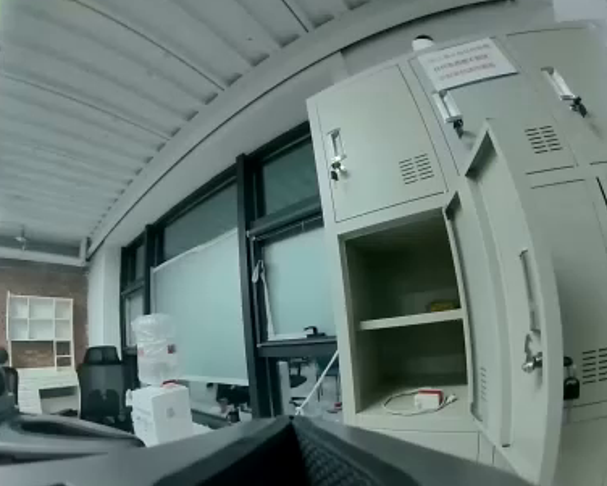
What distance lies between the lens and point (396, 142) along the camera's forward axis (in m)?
0.570

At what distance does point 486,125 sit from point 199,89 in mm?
2150

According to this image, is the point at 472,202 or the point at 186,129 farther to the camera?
the point at 186,129

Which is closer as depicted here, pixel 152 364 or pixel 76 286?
pixel 152 364

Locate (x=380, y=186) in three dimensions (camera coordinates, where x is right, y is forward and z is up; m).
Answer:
(0.176, 0.565, 0.134)

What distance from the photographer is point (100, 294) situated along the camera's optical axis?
291.6cm

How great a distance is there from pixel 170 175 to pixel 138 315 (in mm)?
1907

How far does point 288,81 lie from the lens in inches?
62.46

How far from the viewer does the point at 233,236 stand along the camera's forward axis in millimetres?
1981

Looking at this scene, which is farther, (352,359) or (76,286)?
(76,286)

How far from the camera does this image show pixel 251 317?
155.4 cm

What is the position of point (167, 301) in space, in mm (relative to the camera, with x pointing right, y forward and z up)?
(-1492, 2384, -586)

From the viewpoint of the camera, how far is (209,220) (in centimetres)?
232.3

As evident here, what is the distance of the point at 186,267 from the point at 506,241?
2491 mm

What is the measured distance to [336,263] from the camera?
0.572 metres

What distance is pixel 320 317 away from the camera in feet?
4.573

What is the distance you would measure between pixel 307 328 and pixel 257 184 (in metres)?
1.277
